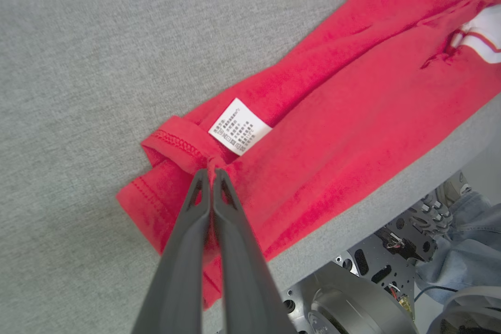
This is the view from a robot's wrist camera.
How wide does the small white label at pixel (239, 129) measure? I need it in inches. 1.1 inches
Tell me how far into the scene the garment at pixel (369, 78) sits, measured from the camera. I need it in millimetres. 155 millimetres
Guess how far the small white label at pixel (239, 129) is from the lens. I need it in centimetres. 14.4 centimetres
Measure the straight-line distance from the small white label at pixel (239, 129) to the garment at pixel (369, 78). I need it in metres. 0.098 metres
